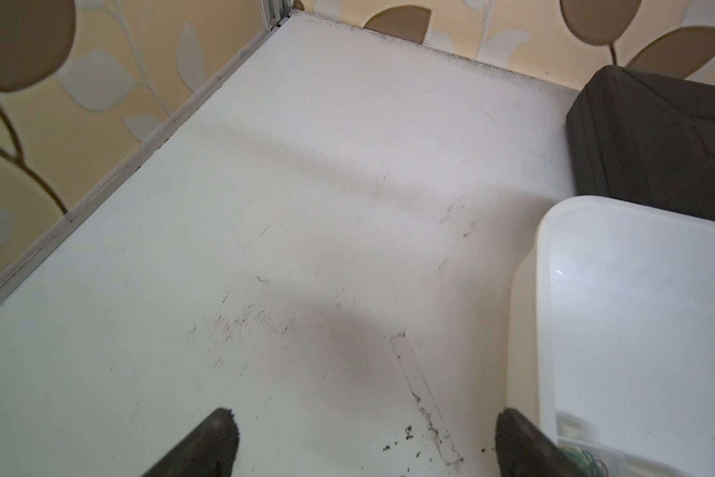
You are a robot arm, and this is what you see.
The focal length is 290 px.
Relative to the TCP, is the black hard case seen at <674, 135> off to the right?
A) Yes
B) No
A) Yes
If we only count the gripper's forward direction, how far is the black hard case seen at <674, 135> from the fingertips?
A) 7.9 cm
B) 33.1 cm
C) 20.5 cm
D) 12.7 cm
C) 20.5 cm
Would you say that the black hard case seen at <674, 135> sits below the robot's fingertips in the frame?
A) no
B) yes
A) no
